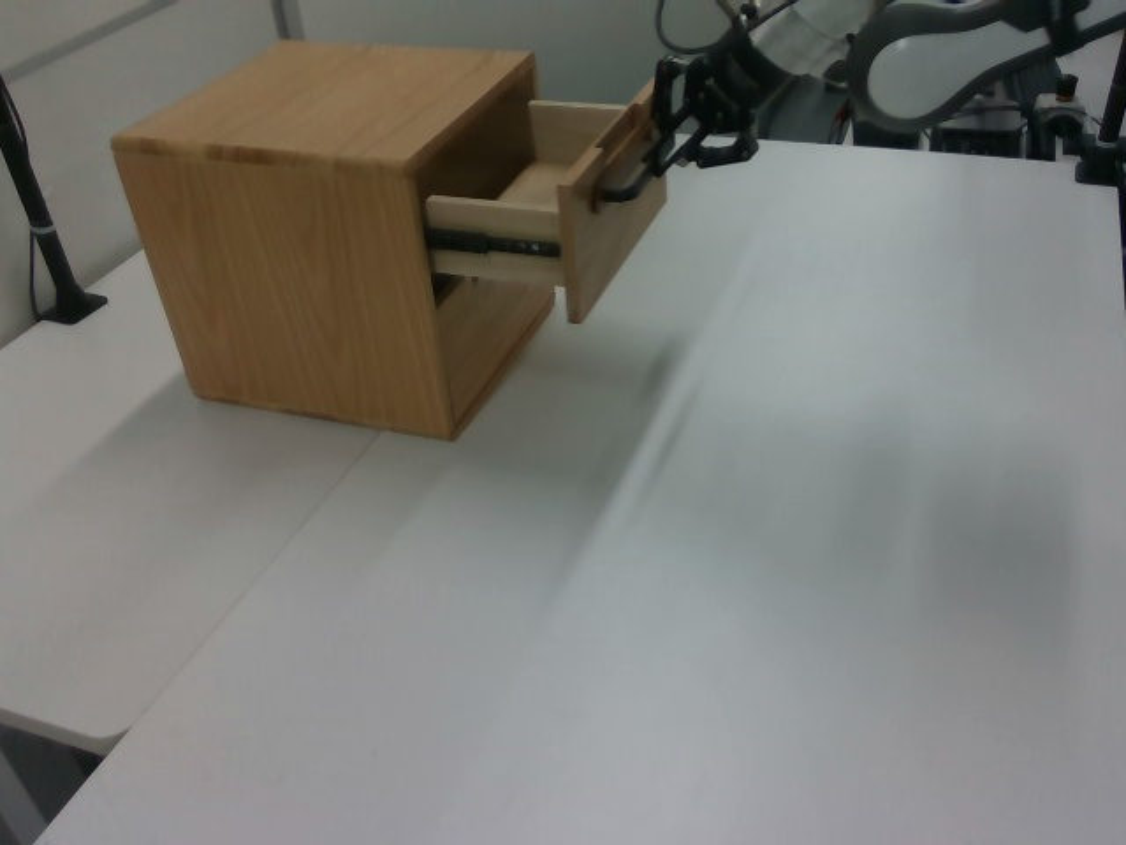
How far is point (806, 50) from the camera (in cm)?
95.0
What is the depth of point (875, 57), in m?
0.851
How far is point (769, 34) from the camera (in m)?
0.949
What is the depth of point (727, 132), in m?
1.052
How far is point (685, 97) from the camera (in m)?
1.052
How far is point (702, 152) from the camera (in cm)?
108.5
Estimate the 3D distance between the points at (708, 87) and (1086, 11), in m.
0.346
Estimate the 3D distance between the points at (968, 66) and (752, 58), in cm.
21.0
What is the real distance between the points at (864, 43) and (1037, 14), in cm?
12.7
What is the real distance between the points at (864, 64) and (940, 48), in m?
0.058
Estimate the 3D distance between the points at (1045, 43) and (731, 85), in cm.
27.9
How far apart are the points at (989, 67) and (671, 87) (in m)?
0.330
